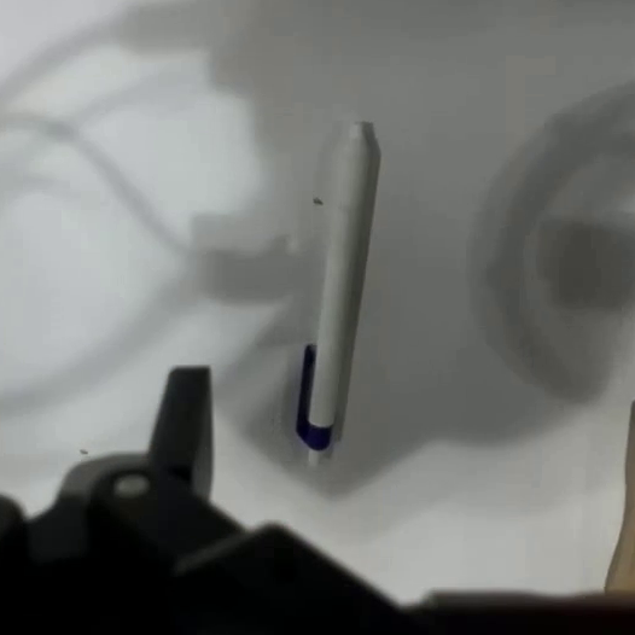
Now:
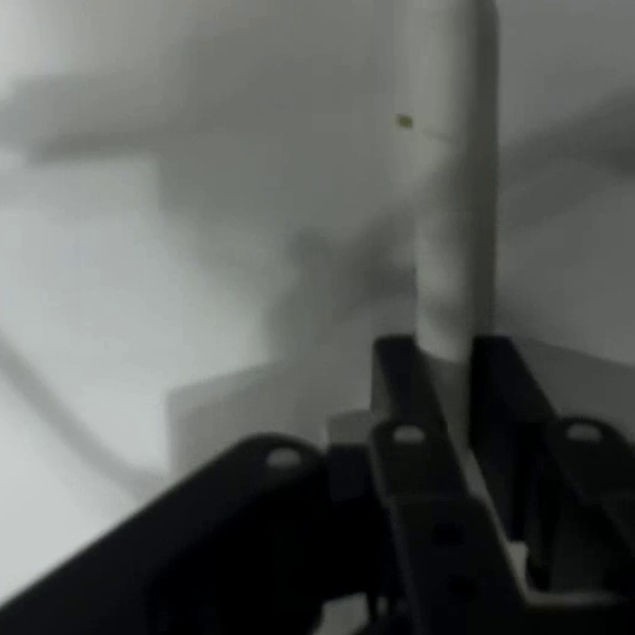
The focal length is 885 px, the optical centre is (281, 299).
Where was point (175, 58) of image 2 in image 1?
[195, 167]
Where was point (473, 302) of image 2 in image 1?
[338, 283]
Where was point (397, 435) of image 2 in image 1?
on the gripper
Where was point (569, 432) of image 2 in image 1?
on the gripper
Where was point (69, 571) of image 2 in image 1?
on the gripper
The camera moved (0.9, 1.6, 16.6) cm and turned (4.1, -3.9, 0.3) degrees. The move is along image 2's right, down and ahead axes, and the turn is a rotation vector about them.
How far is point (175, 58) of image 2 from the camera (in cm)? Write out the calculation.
Match in image 1: (195, 167)
Lens distortion: small
With the camera's turn undone = (195, 167) rotated by (-4.1, 3.9, -0.3) degrees = (255, 232)
Disparity in y = 232 − 58 = 174 px
Pixels from centre = 232 − 299 = -67 px
Depth = (focal length × move down − pixels from centre × move ahead) ÷ disparity = (885 × 1.6 − (-67) × 16.6) ÷ 174 = (1416 − (-1112.2)) ÷ 174 = 2528.2 ÷ 174 = 14.5 cm
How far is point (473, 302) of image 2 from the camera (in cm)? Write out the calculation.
Match in image 1: (338, 283)
Lens distortion: small
With the camera's turn undone = (338, 283) rotated by (-4.1, 3.9, -0.3) degrees = (399, 346)
Disparity in x = 399 − 473 = -74 px
Pixels from centre = 399 − 281 = 118 px
Depth = (focal length × move right − pixels from centre × move ahead) ÷ disparity = (885 × 0.9 − 118 × 16.6) ÷ (-74) = (796.5 − 1958.8) ÷ (-74) = -1162.3 ÷ (-74) = 15.7 cm
